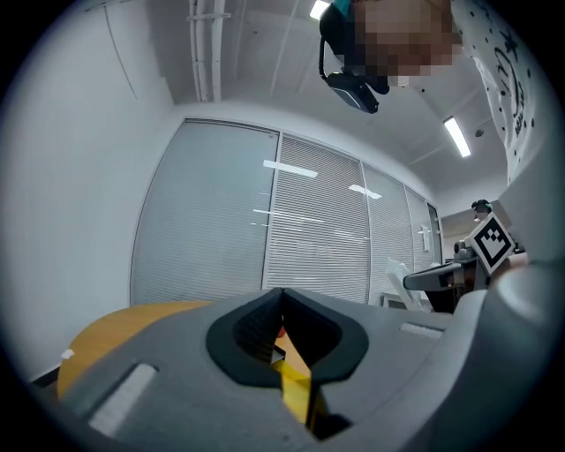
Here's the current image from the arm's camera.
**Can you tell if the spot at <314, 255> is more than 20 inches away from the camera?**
yes

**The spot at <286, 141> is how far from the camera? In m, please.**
1.31 metres

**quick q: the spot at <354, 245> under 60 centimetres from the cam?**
no

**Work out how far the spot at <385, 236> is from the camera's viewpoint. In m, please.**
1.40 metres

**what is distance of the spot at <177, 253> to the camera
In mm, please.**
838 millimetres

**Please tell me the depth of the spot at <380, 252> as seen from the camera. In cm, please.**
132 centimetres

